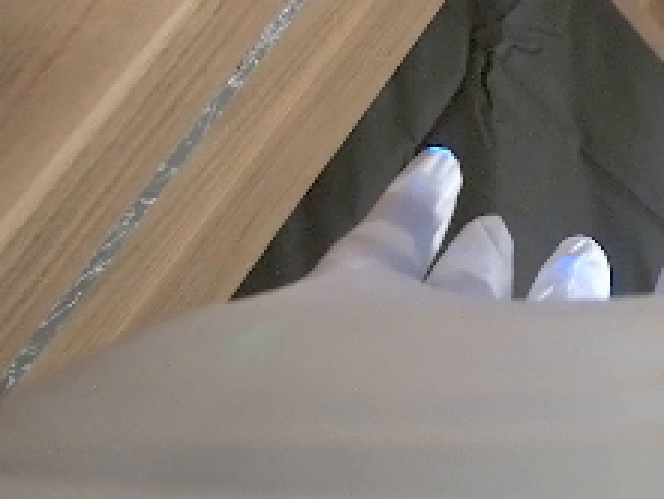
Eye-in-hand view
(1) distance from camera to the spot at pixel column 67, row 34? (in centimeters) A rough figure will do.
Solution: I'd estimate 25 centimeters.
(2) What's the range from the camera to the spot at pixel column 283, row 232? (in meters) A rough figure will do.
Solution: It's roughly 0.62 meters from the lens.
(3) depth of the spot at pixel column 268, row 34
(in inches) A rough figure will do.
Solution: 15 inches, roughly.
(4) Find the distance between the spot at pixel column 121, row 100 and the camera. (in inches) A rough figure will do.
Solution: About 12 inches.
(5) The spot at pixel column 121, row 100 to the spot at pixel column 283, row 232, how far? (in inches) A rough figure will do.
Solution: Around 13 inches, point to point.
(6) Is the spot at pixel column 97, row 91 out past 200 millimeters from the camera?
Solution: yes
